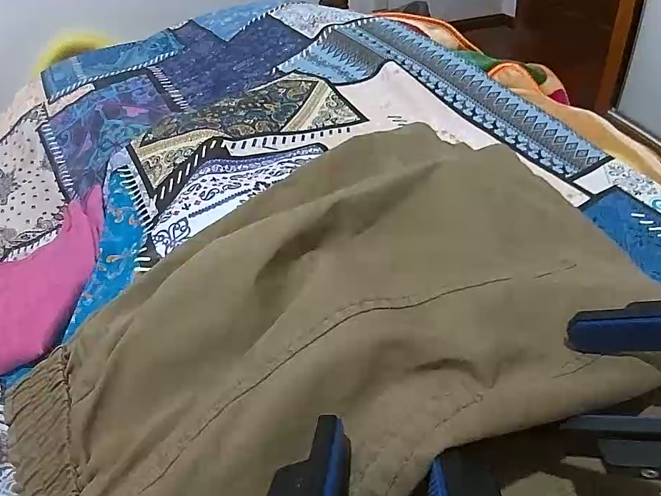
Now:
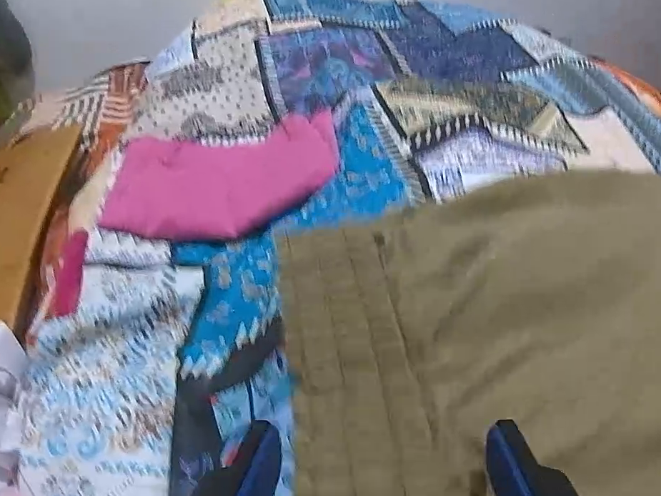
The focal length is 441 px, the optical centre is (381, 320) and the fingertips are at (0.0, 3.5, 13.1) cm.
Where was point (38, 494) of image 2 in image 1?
out of view
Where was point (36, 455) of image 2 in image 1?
out of view
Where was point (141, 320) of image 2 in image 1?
out of view
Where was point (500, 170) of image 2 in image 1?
[232, 197]
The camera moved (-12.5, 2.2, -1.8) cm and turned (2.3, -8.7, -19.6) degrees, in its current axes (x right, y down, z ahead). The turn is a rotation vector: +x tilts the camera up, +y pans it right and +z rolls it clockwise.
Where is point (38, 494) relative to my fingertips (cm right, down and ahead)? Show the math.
Match in image 1: out of view, so can't triangulate
Estimated depth ≈ 19.5 cm
Right of the camera ≈ -21.4 cm
Down from the camera ≈ 10.9 cm
Offset = (right, down, depth) − fingertips = (-21.4, 10.9, 19.5) − (0.0, 3.5, 13.1) = (-21.4, 7.4, 6.4) cm
If I closed now, would that point be between the fingertips? no
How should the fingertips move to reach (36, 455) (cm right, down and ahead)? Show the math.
Match in image 1: out of view, so can't triangulate
Estimated depth ≈ 20.9 cm
Right of the camera ≈ -22.3 cm
Down from the camera ≈ 8.8 cm
Offset = (right, down, depth) − fingertips = (-22.3, 8.8, 20.9) − (0.0, 3.5, 13.1) = (-22.3, 5.3, 7.8) cm
If I closed now, would that point be between the fingertips? no
